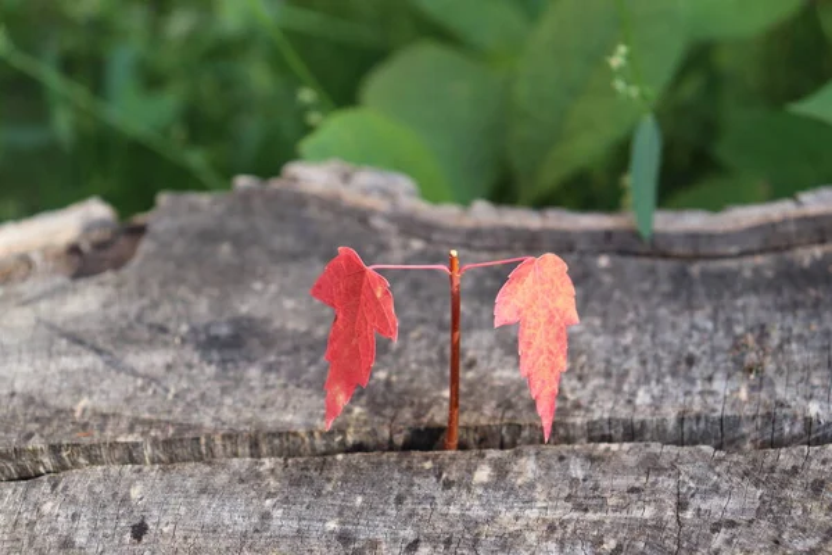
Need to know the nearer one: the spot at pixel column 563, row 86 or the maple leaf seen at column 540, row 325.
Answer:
The maple leaf seen at column 540, row 325
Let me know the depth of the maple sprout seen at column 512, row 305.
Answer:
312 mm
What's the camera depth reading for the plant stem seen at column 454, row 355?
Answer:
337 mm
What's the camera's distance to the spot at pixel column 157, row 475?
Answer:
347 mm
